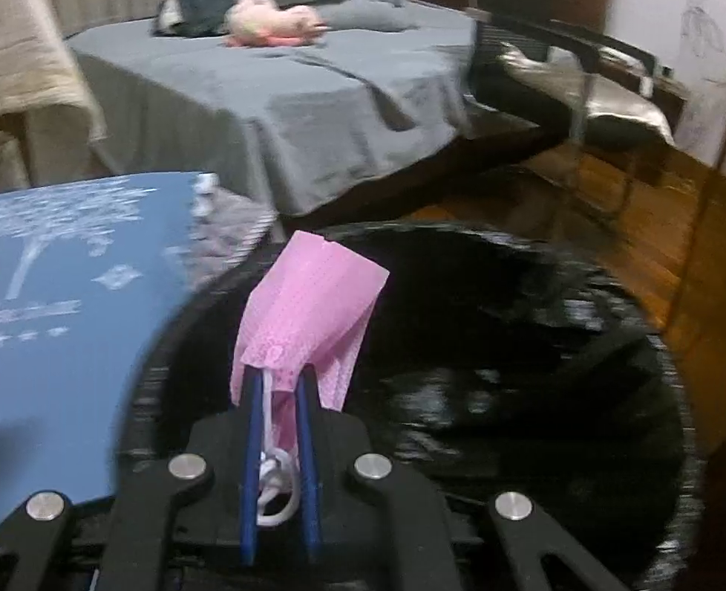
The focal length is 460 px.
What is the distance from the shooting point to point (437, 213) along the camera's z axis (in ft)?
4.469

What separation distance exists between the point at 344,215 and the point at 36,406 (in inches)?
38.24

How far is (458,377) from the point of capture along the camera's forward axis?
1.283 feet

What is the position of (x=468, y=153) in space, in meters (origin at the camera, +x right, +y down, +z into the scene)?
(0.358, -0.453, 1.416)

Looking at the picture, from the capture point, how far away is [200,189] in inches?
17.67

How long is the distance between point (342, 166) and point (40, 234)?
0.769 metres

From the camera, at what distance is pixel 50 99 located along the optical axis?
54.8 centimetres

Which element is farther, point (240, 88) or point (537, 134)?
point (537, 134)

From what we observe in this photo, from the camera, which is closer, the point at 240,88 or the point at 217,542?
the point at 217,542

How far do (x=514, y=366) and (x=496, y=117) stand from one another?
4.045 ft

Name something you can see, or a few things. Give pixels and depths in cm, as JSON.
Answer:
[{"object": "black-lined trash bin", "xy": [499, 362], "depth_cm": 36.9}, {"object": "pink face mask", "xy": [309, 310], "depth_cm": 13.6}]

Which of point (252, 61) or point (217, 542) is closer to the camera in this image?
point (217, 542)

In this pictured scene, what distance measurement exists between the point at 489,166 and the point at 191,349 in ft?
4.959

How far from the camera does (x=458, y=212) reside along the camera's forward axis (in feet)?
4.524

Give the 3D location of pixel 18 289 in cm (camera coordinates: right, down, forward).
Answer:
(-27.4, -0.1, 29.0)

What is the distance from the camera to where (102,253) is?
33.2 centimetres

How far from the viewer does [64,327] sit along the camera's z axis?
269mm

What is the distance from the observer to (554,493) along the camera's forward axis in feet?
0.919
